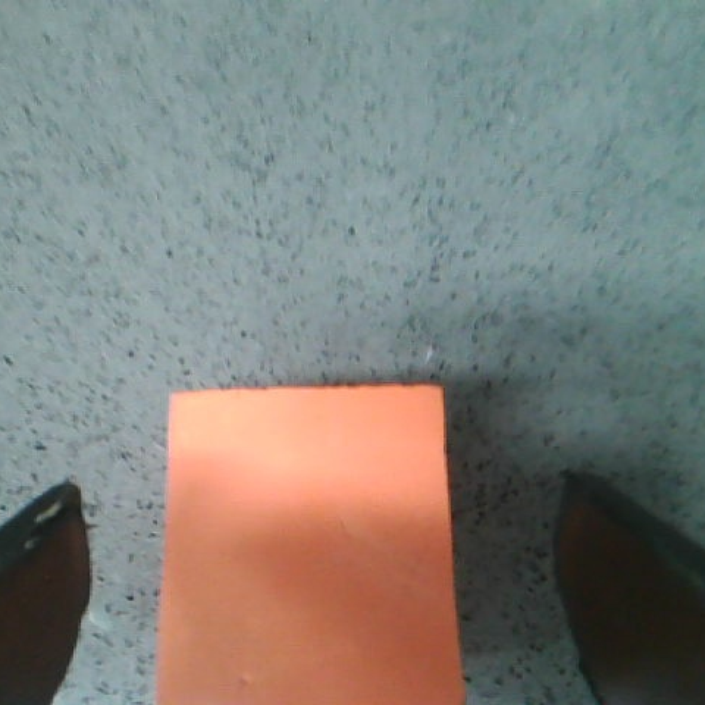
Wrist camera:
how do i move the hand so it points straight at the orange block at 310,591, left/right and up/down
(Unit: millimeters) -> 5 millimetres to the left and 27 millimetres down
What's the camera's distance to the orange block at 310,591, in millimeters? -> 144 millimetres
